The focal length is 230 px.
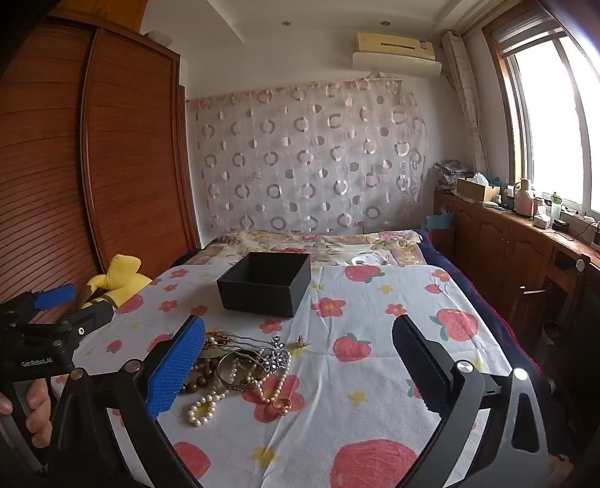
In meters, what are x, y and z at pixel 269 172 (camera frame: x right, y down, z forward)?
(-0.286, -0.774, 2.129)

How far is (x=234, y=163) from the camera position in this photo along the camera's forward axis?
2.13 metres

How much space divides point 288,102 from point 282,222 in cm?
119.9

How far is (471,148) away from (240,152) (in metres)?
2.24

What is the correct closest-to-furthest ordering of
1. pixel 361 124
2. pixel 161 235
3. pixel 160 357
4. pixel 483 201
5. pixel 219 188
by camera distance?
1. pixel 160 357
2. pixel 161 235
3. pixel 483 201
4. pixel 361 124
5. pixel 219 188

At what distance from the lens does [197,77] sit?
180.4cm

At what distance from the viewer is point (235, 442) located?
0.16 m

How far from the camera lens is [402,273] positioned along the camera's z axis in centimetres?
44.2

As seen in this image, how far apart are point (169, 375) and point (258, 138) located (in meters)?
2.28

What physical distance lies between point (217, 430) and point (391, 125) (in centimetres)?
233.5

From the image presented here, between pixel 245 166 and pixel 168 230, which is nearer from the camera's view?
pixel 168 230

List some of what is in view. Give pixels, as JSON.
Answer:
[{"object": "black box", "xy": [266, 283]}]

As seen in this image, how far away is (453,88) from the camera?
152.4 centimetres

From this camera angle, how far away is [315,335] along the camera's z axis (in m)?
0.31

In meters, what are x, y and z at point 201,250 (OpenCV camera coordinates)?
(-0.618, -0.016, 1.375)

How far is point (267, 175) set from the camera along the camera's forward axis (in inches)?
84.29

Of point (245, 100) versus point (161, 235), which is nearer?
point (161, 235)

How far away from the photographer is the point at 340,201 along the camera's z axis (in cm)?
216.2
